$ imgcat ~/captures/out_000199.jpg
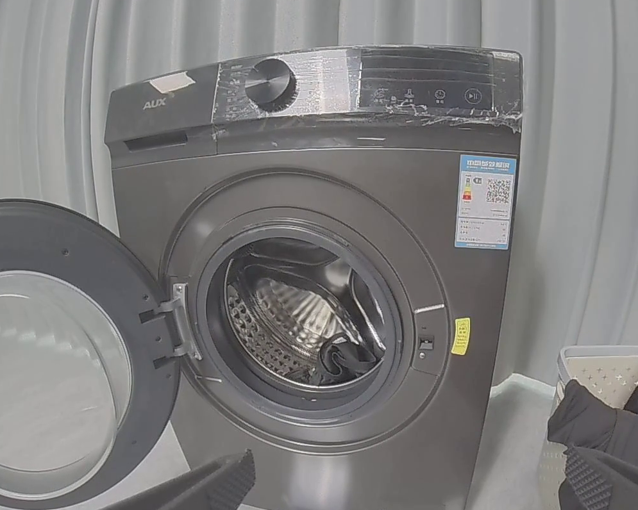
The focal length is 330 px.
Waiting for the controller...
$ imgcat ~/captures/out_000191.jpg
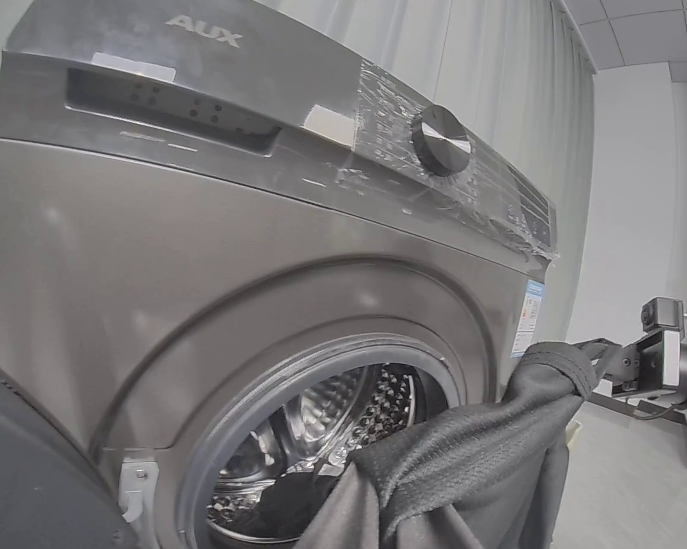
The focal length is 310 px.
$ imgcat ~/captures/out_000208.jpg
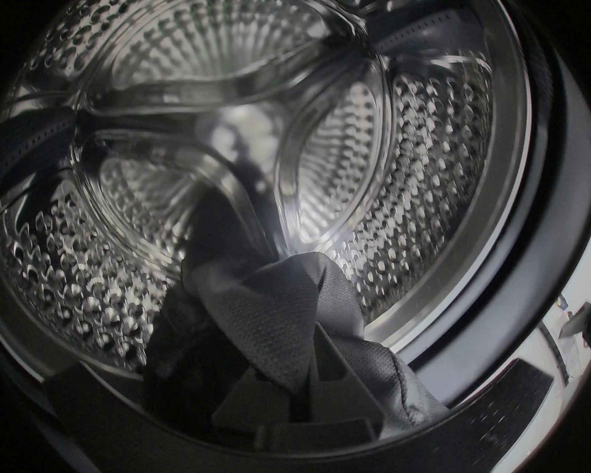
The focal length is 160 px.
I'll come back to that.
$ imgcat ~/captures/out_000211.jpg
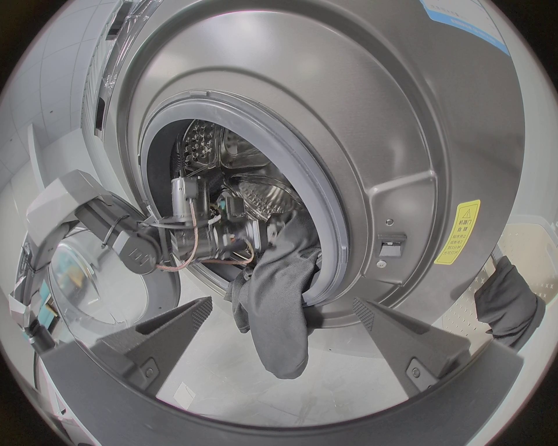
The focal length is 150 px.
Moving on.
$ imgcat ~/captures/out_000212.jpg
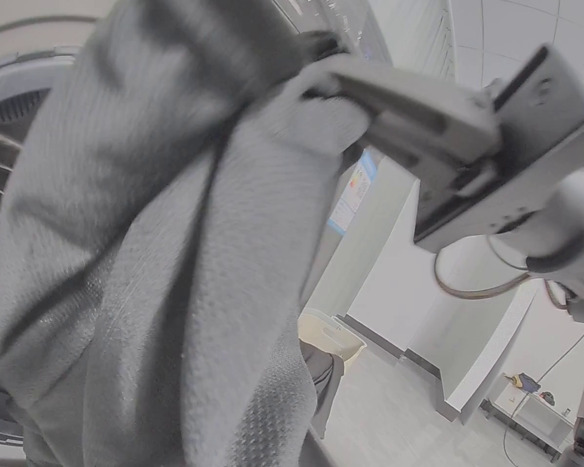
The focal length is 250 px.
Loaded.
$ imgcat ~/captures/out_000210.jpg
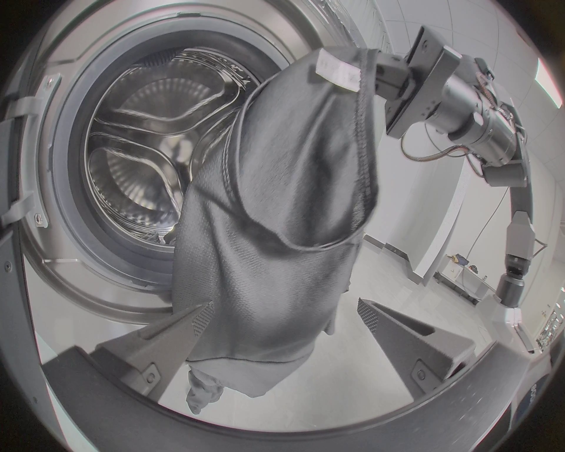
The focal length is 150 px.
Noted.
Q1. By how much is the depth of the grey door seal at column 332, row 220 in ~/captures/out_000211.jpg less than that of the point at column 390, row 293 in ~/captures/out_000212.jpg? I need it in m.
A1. 2.218 m

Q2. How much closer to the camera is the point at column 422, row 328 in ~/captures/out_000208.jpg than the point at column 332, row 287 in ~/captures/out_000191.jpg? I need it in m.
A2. 0.122 m

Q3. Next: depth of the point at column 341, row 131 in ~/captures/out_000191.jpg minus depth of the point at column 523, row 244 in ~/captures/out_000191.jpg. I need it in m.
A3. -0.153 m

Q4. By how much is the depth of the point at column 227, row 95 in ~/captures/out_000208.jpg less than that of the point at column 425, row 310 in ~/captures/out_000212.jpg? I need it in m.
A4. 2.025 m

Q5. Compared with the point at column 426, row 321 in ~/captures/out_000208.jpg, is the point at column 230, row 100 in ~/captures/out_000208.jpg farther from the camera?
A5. yes

